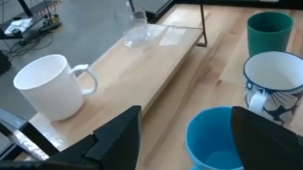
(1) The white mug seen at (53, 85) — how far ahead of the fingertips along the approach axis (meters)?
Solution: Roughly 0.220 m.
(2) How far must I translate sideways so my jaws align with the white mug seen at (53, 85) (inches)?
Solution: Should be 7.2 in left.
